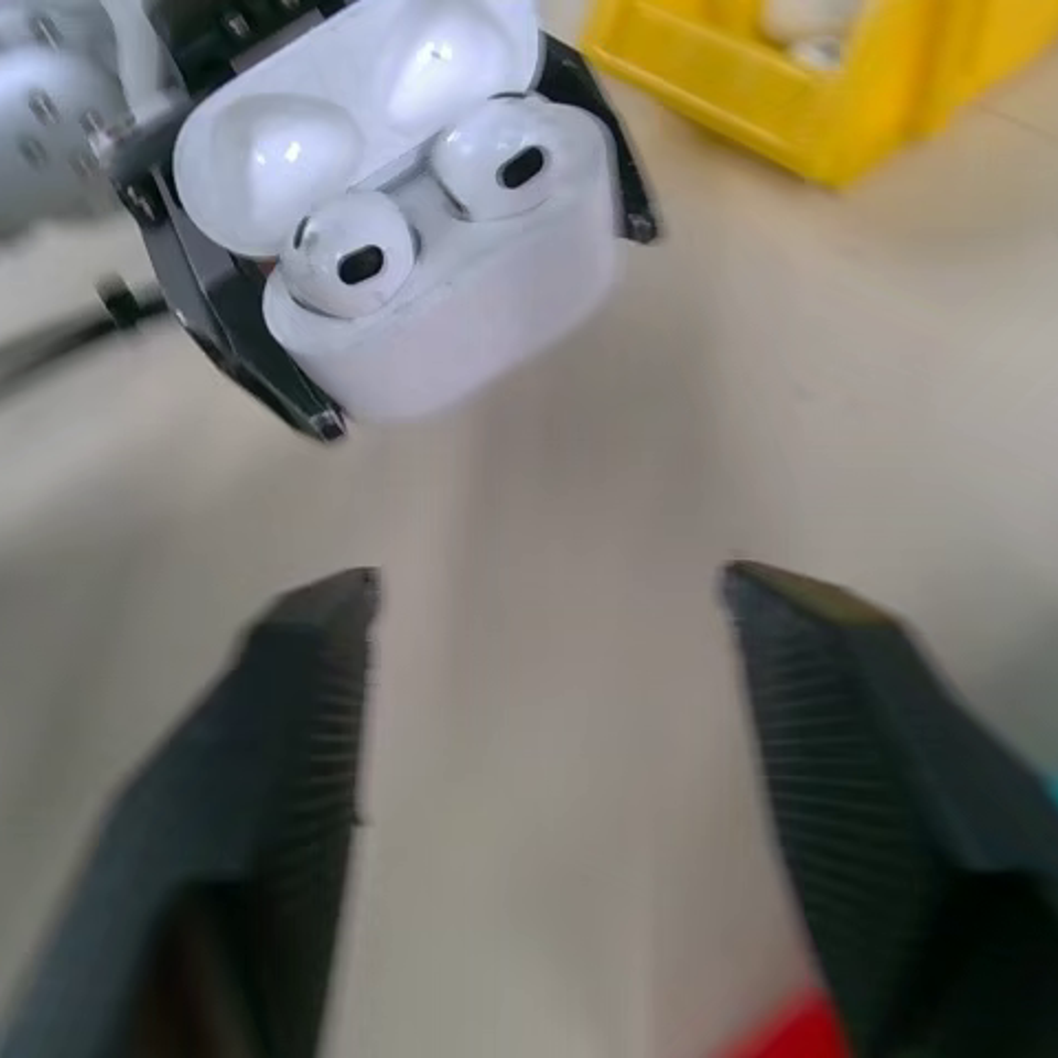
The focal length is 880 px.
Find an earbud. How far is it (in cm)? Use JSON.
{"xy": [349, 258], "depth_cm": 11.8}
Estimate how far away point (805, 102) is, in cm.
28.3
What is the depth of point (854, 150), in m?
0.29
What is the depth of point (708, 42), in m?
0.31
